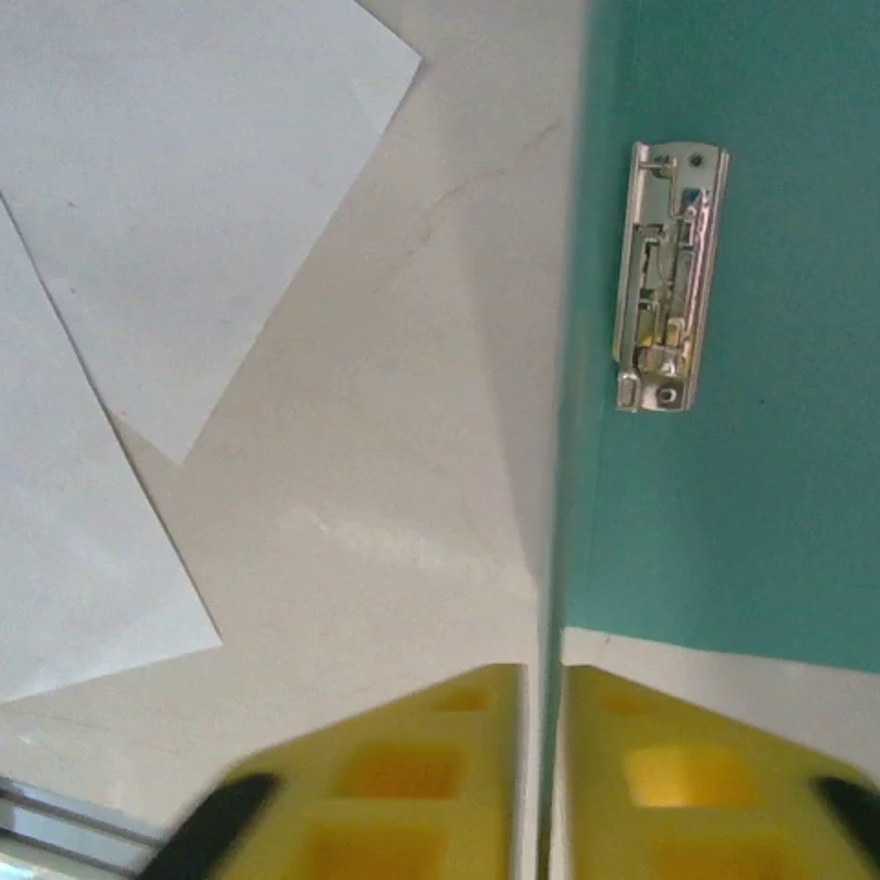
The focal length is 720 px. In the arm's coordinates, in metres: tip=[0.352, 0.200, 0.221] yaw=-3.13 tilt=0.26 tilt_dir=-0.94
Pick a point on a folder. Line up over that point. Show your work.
Folder: pixel (868, 459)
Spot straight below the gripper: (619, 398)
Offset right in the picture ≈ 0.097 m
Offset up in the picture ≈ -0.020 m
Picture right, in the arm's axes = (cos(yaw), sin(yaw)) = (cos(-3.13), sin(-3.13)) = (-1.000, -0.012)
Picture up, in the arm's axes = (-sin(yaw), cos(yaw)) = (0.012, -1.000)
Move = offset right × picture right + offset up × picture up = 0.097 × (-1.000, -0.012) + (-0.020) × (0.012, -1.000) = (-0.097, 0.019) m
New position = tip + move = (0.352, 0.200) + (-0.097, 0.019) = (0.255, 0.219) m
Length of the move = √((-0.097)² + 0.019²) = 0.099 m
Lined up to begin with (within 0.02 m)? 0.099 ≥ 0.02, so no
